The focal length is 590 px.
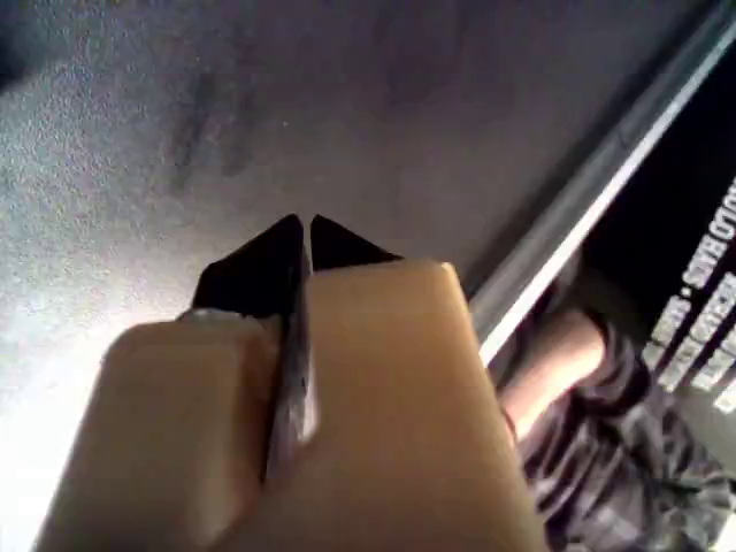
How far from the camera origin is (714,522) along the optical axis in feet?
2.613

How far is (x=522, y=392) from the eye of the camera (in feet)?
2.415

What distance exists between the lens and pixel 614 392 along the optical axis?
0.826 meters

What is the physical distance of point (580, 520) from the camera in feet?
2.606

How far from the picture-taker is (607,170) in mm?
391

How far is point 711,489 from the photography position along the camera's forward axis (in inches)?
31.76

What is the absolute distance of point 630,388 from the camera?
0.825 meters

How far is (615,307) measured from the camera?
0.943m

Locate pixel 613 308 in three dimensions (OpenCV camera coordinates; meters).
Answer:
(0.377, 0.015, 0.943)

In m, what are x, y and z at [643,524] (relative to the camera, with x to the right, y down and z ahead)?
(0.357, 0.304, 0.785)

